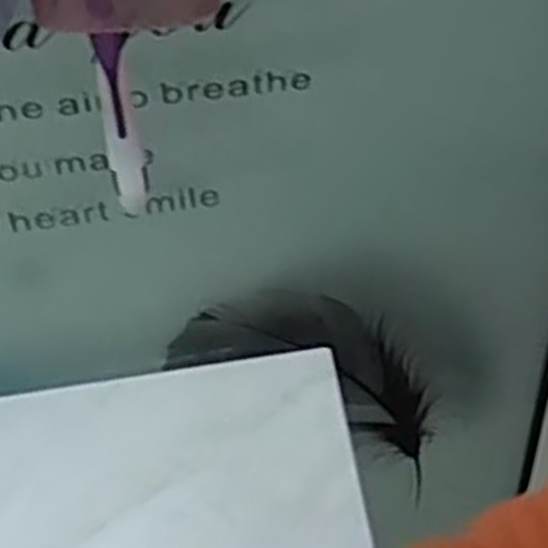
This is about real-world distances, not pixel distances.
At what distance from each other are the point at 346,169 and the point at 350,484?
21.0 centimetres

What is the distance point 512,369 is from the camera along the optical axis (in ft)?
2.58

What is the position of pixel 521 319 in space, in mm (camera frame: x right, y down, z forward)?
(201, 37, 763)

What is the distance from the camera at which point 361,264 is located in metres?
0.72

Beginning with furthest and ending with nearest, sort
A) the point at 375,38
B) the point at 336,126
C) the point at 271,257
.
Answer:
1. the point at 271,257
2. the point at 336,126
3. the point at 375,38

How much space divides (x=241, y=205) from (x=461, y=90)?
17.0 centimetres

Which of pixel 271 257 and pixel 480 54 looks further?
pixel 271 257

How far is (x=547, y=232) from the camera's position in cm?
71.8

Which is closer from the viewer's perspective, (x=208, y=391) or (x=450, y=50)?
(x=450, y=50)

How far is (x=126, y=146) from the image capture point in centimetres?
41.9

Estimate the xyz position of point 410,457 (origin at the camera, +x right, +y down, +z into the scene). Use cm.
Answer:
(11.7, 15.5, 81.8)

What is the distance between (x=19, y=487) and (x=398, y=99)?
33.8 centimetres

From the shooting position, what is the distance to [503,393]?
2.605ft

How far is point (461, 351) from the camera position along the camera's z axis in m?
0.76

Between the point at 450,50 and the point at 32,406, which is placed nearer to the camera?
the point at 450,50

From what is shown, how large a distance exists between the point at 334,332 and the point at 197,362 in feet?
0.32

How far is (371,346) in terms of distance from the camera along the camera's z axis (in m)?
0.69

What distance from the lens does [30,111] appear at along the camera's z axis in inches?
20.33

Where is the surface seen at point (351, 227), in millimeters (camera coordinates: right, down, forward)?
(57, -35, 696)

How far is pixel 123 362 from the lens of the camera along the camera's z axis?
686 mm

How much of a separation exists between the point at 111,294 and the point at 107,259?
0.03 metres

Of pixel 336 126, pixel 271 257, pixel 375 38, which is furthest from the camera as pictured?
pixel 271 257

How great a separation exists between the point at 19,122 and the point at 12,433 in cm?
21.9
